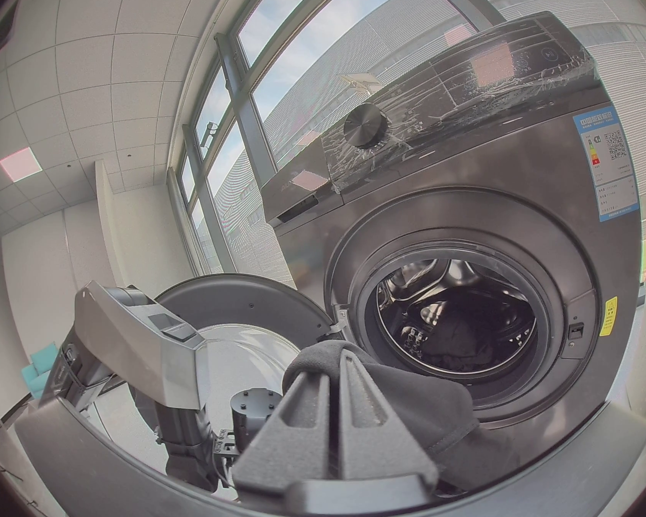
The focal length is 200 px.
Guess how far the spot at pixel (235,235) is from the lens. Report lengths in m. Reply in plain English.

The camera is separated from the spot at pixel (235,235) by 2.11 m.

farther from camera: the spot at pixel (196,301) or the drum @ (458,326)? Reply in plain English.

Of the pair the spot at pixel (196,301) and the drum @ (458,326), the one farther out is the drum @ (458,326).

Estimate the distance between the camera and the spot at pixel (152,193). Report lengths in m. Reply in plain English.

The camera sees the spot at pixel (152,193) at a depth of 2.85 m.

